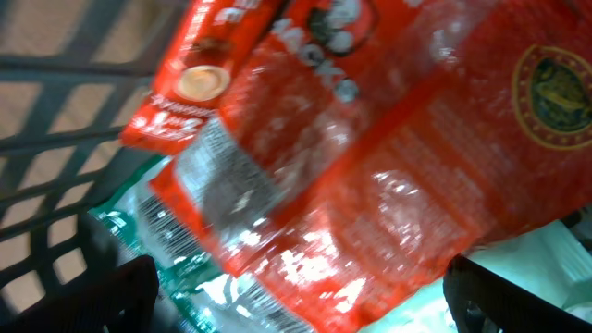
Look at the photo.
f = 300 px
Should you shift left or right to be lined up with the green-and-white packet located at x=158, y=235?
left
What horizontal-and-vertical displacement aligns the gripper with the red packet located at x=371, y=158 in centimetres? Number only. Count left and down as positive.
-2.2, -3.5
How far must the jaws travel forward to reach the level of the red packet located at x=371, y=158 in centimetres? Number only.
1.0
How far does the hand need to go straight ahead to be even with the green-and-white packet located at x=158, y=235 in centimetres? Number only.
5.6
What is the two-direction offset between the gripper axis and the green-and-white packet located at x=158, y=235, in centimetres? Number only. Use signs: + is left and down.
7.4, 3.1
